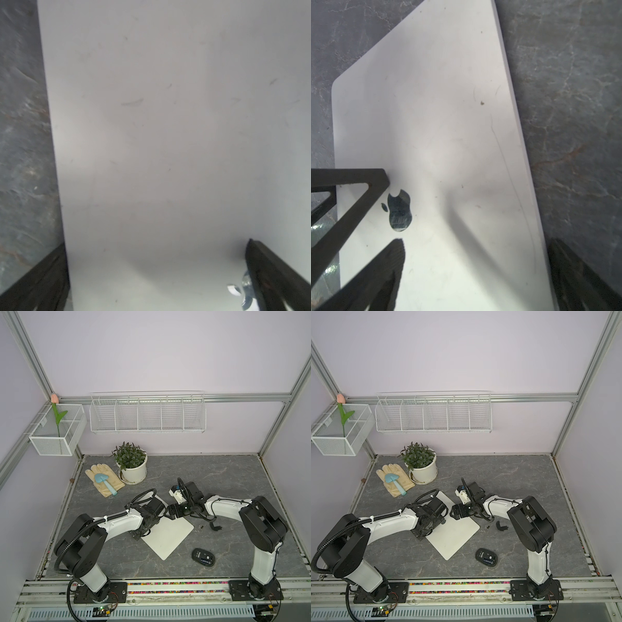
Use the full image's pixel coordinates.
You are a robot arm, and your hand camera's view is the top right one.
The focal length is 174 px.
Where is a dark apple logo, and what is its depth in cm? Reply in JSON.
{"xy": [400, 210], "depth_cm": 14.7}
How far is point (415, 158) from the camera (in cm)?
13.7
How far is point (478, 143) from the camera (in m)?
0.113
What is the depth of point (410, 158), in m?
0.140
